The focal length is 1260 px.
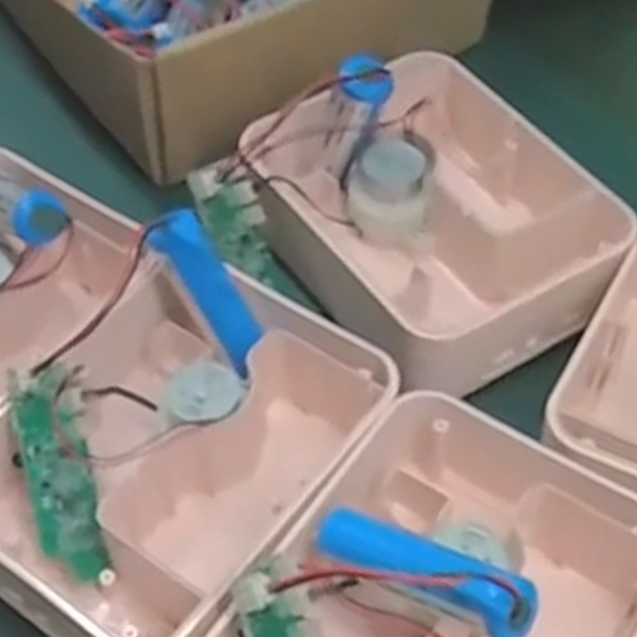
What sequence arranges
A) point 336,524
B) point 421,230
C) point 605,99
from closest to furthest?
point 336,524 → point 421,230 → point 605,99

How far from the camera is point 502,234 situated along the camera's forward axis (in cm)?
44.8

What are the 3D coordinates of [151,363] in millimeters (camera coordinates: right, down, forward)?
(-59, 16, 443)

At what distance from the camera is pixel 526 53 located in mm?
569

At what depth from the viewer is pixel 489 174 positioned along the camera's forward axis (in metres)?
0.498

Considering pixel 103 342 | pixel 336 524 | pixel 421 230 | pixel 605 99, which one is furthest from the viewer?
pixel 605 99

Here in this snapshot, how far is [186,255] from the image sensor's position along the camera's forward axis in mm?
407

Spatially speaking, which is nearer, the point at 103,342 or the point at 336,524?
the point at 336,524

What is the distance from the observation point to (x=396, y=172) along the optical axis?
471 millimetres

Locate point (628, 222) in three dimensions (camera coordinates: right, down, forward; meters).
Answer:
(0.109, -0.034, 0.451)

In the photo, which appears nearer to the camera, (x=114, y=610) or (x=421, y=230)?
(x=114, y=610)

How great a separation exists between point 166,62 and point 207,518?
172mm

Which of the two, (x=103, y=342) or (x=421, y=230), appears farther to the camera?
(x=421, y=230)

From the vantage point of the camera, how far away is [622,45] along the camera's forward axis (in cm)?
59.0

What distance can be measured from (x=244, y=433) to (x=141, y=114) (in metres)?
0.137

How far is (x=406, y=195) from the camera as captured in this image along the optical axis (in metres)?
0.472

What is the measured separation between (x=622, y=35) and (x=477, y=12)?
0.088 m

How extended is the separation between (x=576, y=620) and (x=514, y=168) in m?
0.177

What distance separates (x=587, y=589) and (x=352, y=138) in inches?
7.32

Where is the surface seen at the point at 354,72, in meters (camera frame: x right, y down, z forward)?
(0.013, -0.087, 0.446)

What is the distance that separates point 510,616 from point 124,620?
0.129 meters

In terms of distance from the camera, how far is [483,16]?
1.811 ft

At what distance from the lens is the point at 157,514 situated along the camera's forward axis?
1.331ft
